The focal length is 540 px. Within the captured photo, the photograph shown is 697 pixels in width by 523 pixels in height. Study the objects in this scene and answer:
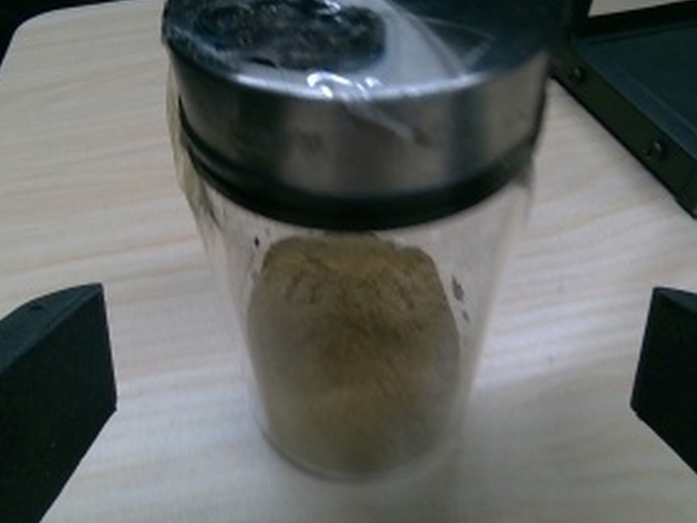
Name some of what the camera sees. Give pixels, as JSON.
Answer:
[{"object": "glass spice jar", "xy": [353, 325]}]

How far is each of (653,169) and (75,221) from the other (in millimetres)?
255

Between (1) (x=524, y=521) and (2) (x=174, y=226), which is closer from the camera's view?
(1) (x=524, y=521)

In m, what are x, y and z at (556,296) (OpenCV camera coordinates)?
(0.072, 0.012, 0.189)

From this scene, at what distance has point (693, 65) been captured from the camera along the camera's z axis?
286mm

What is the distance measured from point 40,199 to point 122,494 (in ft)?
0.51

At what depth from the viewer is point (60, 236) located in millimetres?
229

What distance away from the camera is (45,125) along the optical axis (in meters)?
0.29

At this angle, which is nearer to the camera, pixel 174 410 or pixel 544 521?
pixel 544 521

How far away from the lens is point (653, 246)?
205 millimetres

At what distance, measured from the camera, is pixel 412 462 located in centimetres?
15.4

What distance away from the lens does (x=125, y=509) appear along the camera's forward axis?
0.490 feet

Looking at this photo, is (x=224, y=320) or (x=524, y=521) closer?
(x=524, y=521)

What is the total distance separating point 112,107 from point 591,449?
285mm

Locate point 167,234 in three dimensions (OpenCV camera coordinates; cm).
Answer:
(-7.8, -1.2, 22.7)

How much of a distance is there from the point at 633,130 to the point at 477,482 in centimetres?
18.3

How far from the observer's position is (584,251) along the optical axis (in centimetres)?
20.4

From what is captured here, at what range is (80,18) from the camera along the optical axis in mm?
383
